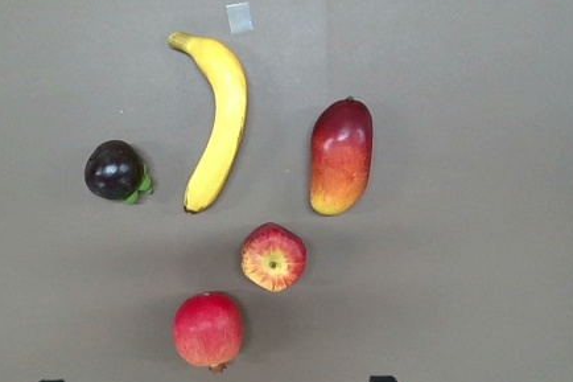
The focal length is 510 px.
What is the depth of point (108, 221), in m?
0.58
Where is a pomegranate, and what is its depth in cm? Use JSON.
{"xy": [206, 323], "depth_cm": 53.6}
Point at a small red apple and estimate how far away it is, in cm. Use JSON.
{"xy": [273, 250], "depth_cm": 52.1}
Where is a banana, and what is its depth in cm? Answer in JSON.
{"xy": [221, 68], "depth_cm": 51.8}
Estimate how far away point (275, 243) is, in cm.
52.2
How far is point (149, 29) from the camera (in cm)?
54.7
